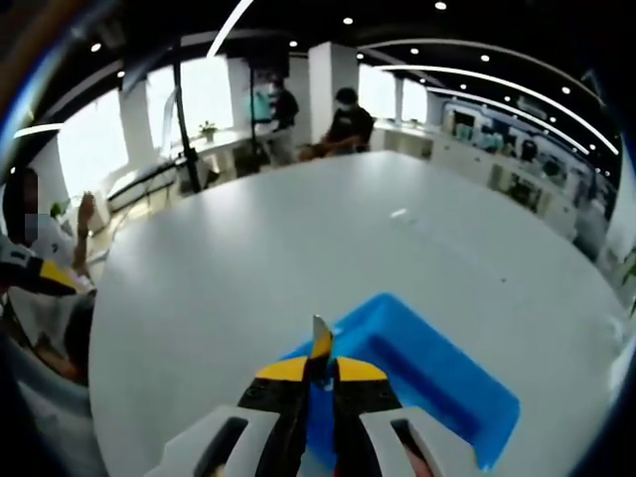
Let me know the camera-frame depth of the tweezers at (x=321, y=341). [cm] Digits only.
8.9
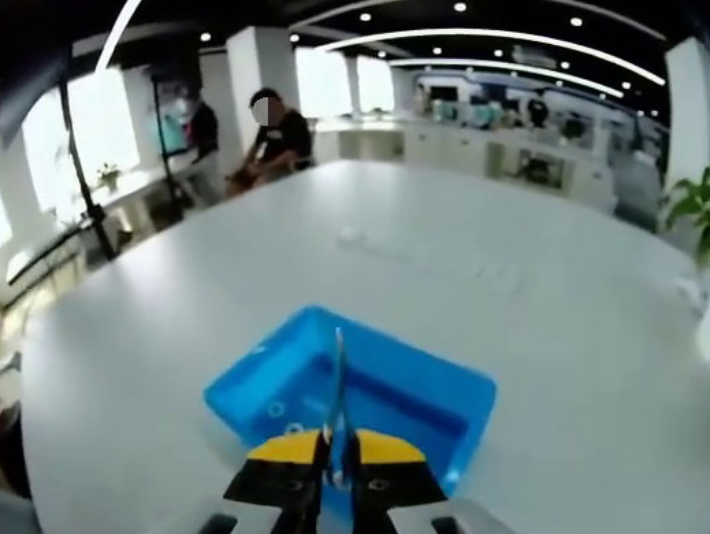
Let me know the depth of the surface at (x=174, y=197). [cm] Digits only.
150.0
